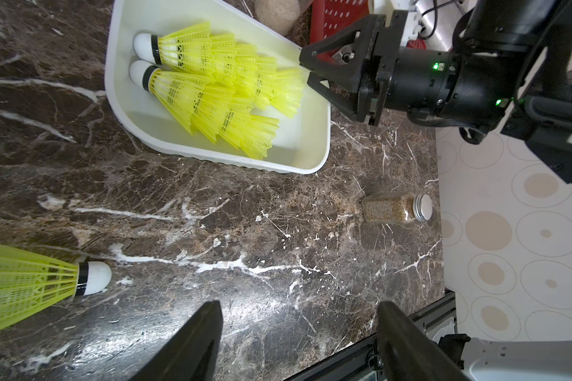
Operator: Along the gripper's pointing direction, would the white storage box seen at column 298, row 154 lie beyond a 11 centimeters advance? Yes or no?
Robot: yes
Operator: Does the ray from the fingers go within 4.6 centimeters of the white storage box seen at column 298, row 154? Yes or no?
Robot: yes
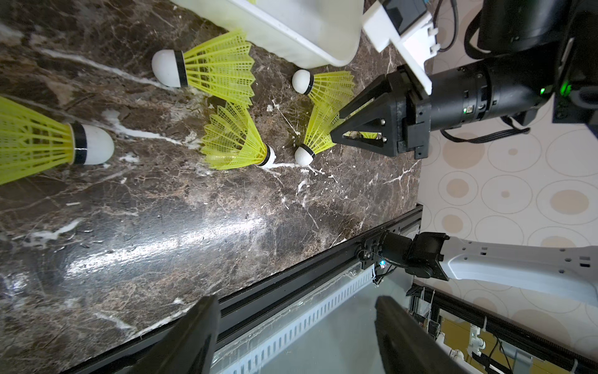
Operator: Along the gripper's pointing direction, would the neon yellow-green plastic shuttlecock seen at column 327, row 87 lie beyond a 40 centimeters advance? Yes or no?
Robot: no
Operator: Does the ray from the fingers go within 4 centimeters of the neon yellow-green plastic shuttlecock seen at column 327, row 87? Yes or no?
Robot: no
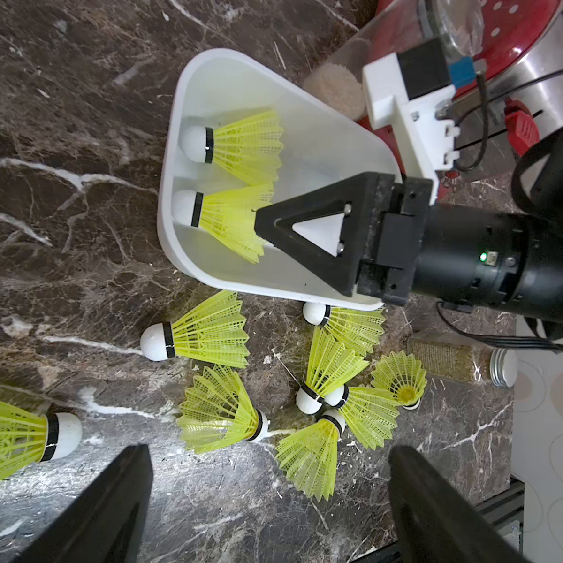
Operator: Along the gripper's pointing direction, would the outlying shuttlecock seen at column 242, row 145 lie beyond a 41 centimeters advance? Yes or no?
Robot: no
